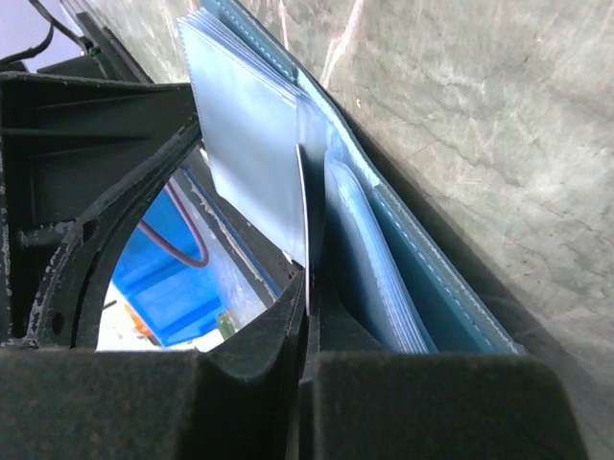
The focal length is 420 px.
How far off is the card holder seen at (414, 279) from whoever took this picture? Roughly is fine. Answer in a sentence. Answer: The range from the camera to the card holder seen at (414, 279) is 10 centimetres.
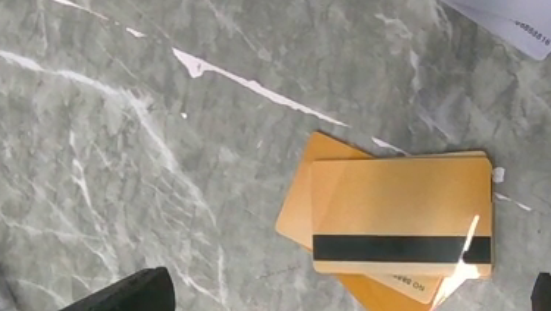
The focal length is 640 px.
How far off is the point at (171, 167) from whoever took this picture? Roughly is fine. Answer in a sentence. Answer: The range from the camera to the point at (171, 167) is 35 centimetres.
